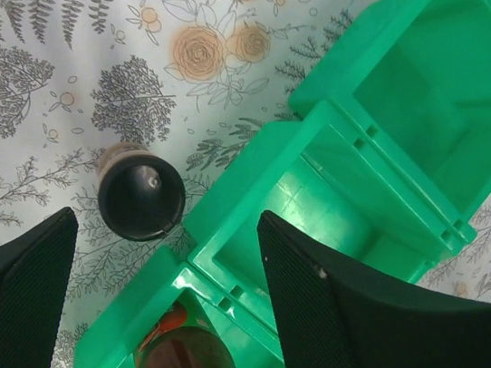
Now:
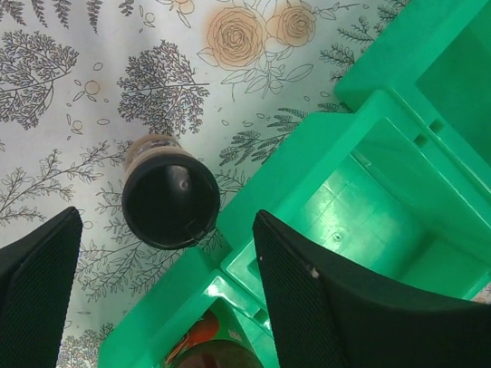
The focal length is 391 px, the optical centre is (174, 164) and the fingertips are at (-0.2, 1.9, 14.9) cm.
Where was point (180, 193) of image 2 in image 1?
[150, 190]
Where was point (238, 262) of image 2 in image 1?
[204, 254]
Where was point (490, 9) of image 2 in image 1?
[416, 32]
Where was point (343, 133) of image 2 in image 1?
[293, 138]
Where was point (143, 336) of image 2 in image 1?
[116, 331]
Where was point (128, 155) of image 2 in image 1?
[101, 161]
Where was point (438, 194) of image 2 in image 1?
[378, 192]
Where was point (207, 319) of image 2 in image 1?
[176, 309]
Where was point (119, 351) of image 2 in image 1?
[93, 349]
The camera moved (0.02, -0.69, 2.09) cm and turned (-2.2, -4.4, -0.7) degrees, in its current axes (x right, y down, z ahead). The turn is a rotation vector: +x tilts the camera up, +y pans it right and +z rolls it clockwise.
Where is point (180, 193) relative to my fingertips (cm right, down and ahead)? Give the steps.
In image 1: (150, 190)
Lens distortion: small
Without the rotation = (150, 190) rotated by (2.2, 4.4, 0.7) degrees = (180, 175)
Disparity in y = 175 - 193 = -18 px
Pixels from centre = 175 - 164 = 11 px
Depth = (focal length * move down - pixels from centre * move ahead) / disparity = (391 * (-0.69) - 11 * 2.09) / (-18) = (-269.79 - 22.99) / (-18) = -292.78 / (-18) = 16.3 cm
Right of the camera = (x - centre x) * depth / focal length = (180 - 174) * 16.3 / 391 = 0.3 cm
Down from the camera = (y - centre y) * depth / focal length = (193 - 164) * 16.3 / 391 = 1.2 cm
From the fingertips = (right, down, depth) - fingertips = (0.3, 1.2, 16.3) - (-0.2, 1.9, 14.9) = (0.5, -0.7, 1.4) cm
Between the fingers? maybe
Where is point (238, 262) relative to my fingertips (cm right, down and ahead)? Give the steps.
In image 1: (204, 254)
Lens distortion: small
Without the rotation = (204, 254) rotated by (2.2, 4.4, 0.7) degrees = (233, 240)
Disparity in y = 240 - 262 = -22 px
Pixels from centre = 240 - 164 = 76 px
Depth = (focal length * move down - pixels from centre * move ahead) / disparity = (391 * (-0.69) - 76 * 2.09) / (-22) = (-269.79 - 158.84) / (-22) = -428.63 / (-22) = 19.5 cm
Right of the camera = (x - centre x) * depth / focal length = (238 - 174) * 19.5 / 391 = 3.2 cm
Down from the camera = (y - centre y) * depth / focal length = (262 - 164) * 19.5 / 391 = 4.9 cm
From the fingertips = (right, down, depth) - fingertips = (3.2, 4.9, 19.5) - (-0.2, 1.9, 14.9) = (3.4, 3.0, 4.6) cm
Between the fingers? no
